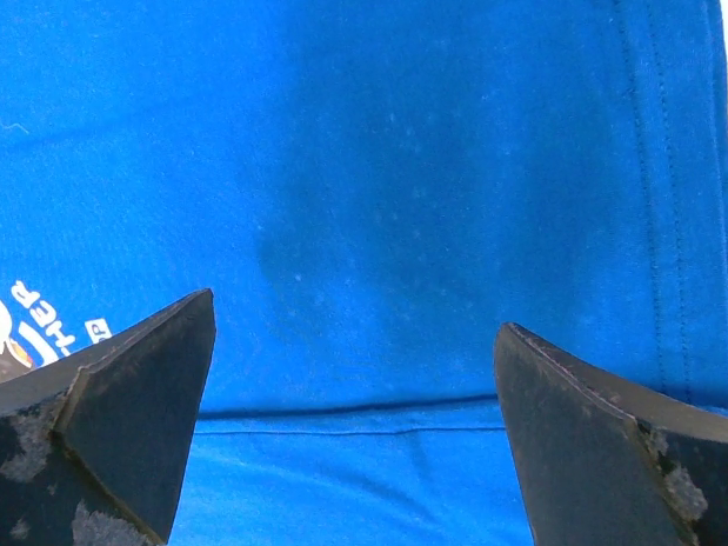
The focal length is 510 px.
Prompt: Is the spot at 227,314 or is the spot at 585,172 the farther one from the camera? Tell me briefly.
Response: It's the spot at 227,314.

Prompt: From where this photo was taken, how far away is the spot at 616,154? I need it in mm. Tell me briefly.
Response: Estimated at 146 millimetres.

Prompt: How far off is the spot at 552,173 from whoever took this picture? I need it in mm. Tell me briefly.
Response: Roughly 152 millimetres.

